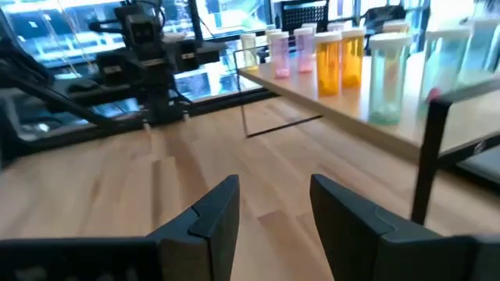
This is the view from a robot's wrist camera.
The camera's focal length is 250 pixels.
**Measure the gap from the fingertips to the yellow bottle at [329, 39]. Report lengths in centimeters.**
approximately 18.3 cm

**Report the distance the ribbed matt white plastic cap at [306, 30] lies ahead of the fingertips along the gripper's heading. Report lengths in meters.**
approximately 0.286 m

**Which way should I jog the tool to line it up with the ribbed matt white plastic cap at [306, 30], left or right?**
right

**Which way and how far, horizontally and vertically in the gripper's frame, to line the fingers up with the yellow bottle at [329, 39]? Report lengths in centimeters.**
5.9 cm to the right, then 6.2 cm up

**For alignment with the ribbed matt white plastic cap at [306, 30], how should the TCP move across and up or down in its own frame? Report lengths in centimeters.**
6.0 cm to the right, then 7.6 cm up

